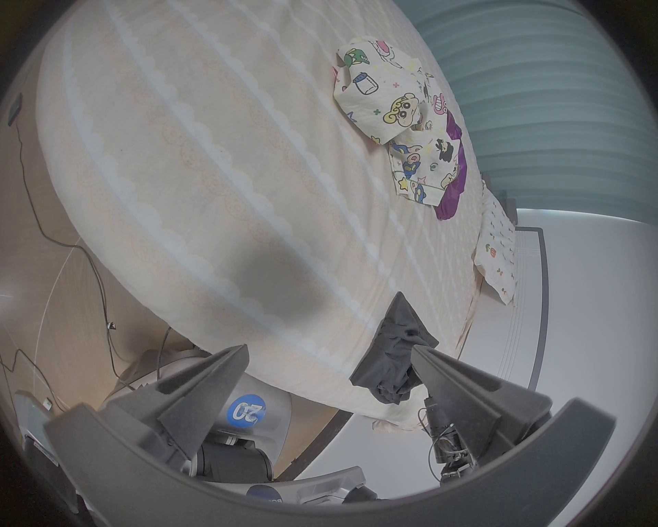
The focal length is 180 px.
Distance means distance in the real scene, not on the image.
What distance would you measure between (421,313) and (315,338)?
0.978ft

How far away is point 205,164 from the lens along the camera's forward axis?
0.12 meters

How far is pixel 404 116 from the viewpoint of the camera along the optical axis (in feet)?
0.56

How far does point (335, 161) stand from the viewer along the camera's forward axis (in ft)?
0.66

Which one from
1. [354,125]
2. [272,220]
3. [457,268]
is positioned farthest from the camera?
[457,268]

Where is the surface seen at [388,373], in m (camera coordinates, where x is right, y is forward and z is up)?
(0.099, 0.254, -0.179)

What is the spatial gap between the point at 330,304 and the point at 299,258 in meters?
0.07

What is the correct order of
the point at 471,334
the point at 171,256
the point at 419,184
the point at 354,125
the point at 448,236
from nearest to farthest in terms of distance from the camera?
the point at 171,256 < the point at 354,125 < the point at 419,184 < the point at 448,236 < the point at 471,334

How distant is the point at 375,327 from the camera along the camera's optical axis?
27.9 centimetres

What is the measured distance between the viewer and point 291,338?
7.34 inches

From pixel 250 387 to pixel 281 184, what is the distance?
0.42m

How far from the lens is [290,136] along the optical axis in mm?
162

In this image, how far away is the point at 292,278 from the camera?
181 mm

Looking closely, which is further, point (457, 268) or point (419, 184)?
point (457, 268)

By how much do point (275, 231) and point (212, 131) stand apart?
0.11 meters

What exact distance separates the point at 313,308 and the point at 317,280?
34 mm

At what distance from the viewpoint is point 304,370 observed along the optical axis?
0.663ft

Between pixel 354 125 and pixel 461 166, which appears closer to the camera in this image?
pixel 354 125

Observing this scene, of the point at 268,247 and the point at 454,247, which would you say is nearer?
the point at 268,247

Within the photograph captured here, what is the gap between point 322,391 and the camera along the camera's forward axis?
8.95 inches

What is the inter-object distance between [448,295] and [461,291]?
0.19 metres

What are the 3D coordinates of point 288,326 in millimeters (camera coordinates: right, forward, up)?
(-43, 183, -67)

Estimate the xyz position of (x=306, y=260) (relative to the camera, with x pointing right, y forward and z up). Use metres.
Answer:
(-0.023, 0.190, 0.003)
